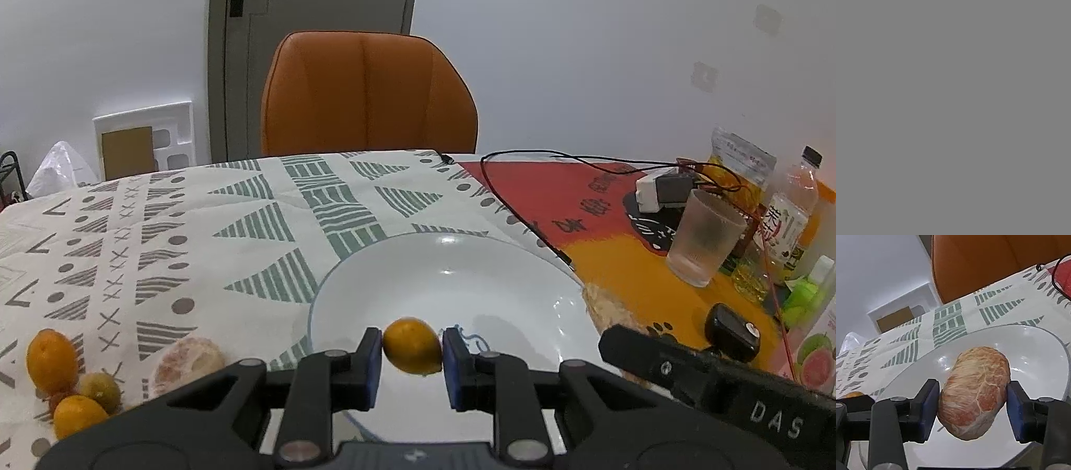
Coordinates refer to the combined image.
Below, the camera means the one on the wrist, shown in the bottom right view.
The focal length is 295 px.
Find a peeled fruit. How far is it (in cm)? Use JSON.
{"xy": [974, 390], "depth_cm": 11.8}
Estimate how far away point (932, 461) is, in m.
0.228
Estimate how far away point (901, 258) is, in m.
1.718
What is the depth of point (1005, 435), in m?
0.222
